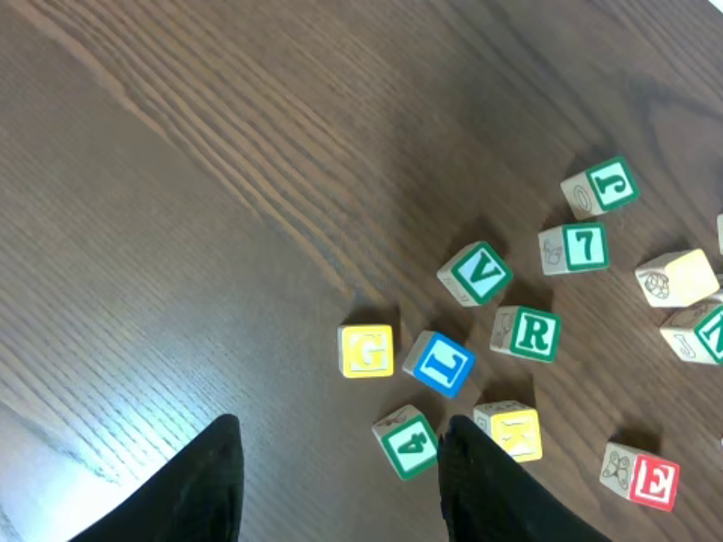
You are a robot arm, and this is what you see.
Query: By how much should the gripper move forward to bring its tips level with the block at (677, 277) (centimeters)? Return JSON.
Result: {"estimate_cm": 21.0}
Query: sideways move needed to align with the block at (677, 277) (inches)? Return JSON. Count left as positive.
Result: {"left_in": -8.6}
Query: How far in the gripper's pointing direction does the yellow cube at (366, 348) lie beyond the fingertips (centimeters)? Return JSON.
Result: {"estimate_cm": 17.1}
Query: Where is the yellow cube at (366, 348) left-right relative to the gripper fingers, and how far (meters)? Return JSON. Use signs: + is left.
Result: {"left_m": -0.017}
